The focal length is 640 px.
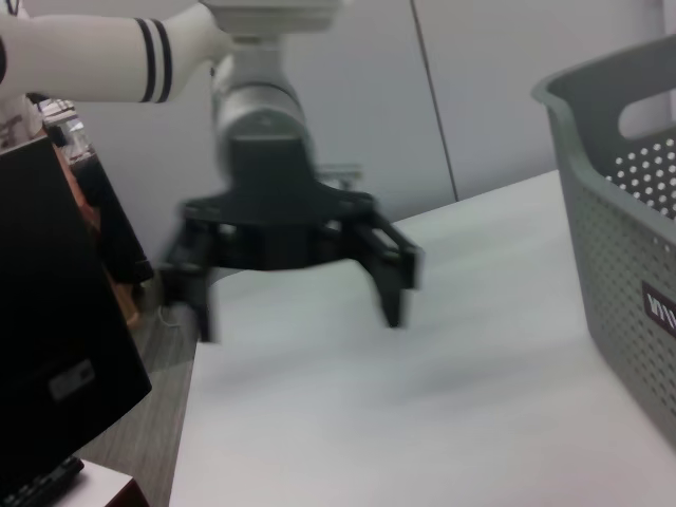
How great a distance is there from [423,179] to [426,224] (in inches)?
3.35

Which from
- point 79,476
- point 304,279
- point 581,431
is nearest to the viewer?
point 581,431

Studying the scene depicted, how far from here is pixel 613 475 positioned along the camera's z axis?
37.1cm

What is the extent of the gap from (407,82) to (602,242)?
42.9 cm

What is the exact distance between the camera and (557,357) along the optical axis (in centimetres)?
47.4

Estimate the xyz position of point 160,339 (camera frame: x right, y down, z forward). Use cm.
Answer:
(-68.2, 30.4, 237.5)

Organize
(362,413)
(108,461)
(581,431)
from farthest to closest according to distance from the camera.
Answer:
(108,461) > (362,413) > (581,431)

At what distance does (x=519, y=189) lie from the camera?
2.479 feet

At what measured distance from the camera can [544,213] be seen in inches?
26.82

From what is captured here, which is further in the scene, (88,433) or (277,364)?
(88,433)

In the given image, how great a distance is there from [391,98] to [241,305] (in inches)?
11.83

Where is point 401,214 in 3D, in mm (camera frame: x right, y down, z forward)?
(74, -55, 825)

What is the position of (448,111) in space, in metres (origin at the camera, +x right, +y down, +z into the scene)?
(0.125, -0.176, 0.775)

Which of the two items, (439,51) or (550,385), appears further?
(439,51)

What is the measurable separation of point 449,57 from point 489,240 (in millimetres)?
231

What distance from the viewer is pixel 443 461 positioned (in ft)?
1.377

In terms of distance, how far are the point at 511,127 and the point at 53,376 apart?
61.4cm

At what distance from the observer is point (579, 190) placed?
0.393 meters

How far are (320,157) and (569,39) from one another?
32.1 cm

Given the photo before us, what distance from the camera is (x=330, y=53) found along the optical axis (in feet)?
2.400

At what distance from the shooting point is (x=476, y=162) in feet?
2.647

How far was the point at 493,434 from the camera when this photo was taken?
427mm

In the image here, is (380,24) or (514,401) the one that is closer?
(514,401)
